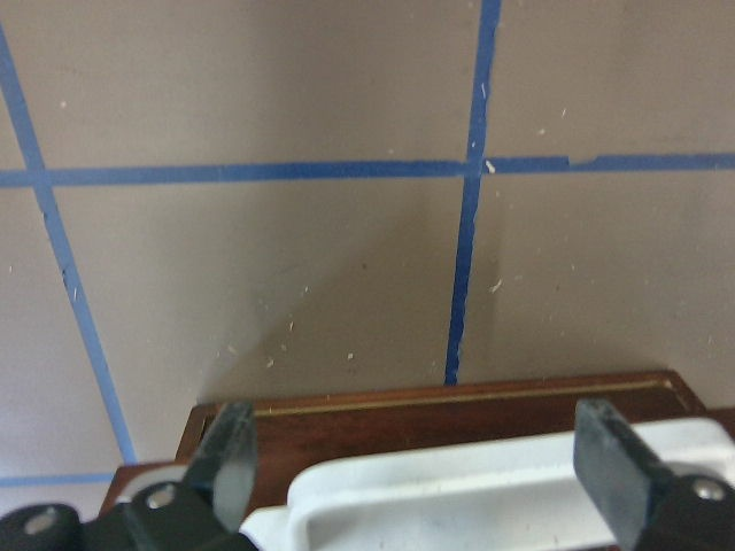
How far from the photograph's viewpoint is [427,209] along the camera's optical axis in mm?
313

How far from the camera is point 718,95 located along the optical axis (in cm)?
28.9

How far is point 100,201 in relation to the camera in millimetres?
299

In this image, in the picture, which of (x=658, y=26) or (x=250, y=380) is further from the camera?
(x=250, y=380)

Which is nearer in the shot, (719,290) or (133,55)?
(133,55)

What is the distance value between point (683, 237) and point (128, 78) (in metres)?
0.330

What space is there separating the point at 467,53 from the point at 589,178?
10.2cm

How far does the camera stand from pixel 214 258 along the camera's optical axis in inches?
12.63

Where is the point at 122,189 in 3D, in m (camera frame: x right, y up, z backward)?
(-0.141, 0.047, -0.296)

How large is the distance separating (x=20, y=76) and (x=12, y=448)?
0.271 metres

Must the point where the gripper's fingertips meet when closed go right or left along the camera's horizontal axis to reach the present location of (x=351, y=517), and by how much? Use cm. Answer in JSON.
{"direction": "left", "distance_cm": 2.1}

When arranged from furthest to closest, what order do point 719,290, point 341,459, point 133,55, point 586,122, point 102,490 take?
1. point 102,490
2. point 719,290
3. point 341,459
4. point 586,122
5. point 133,55

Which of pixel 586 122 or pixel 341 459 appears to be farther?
pixel 341 459

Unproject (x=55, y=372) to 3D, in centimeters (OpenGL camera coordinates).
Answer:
(-21.4, -6.5, -35.6)

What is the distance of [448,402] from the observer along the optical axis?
367mm

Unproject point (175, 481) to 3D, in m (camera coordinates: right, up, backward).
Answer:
(-0.039, -0.040, -0.103)

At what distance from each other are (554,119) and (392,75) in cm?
9.1

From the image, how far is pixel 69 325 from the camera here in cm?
33.9

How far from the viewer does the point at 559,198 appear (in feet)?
1.030

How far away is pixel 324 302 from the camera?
340 millimetres

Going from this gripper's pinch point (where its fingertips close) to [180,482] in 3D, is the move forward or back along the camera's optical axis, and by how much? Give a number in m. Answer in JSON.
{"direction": "back", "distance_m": 0.056}

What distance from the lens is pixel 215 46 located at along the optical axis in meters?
0.263

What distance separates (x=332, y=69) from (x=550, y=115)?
11.9 centimetres

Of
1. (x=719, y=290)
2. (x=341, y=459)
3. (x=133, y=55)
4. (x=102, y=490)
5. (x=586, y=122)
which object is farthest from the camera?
(x=102, y=490)

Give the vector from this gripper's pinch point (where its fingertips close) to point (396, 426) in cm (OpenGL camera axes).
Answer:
(0.2, -6.1, -19.1)

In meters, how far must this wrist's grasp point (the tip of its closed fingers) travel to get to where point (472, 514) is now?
0.089

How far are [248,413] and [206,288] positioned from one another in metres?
0.211
